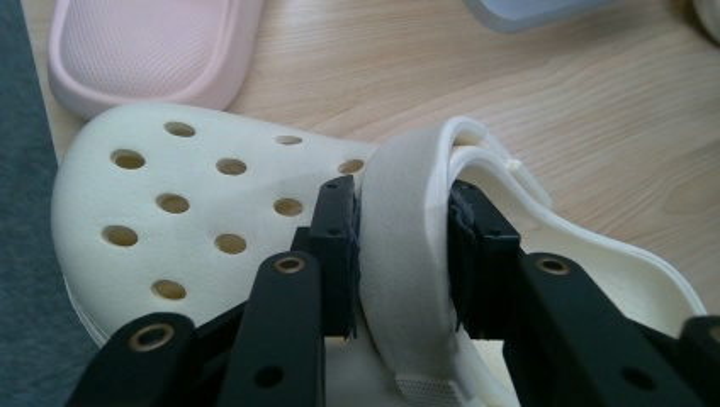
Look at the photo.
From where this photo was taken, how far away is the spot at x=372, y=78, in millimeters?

228 mm

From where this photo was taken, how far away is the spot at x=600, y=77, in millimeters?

277 mm

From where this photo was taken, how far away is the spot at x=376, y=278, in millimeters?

90 mm

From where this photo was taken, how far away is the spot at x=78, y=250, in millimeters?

101 mm

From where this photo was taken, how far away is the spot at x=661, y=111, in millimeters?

278 mm

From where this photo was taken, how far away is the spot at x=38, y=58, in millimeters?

183 mm

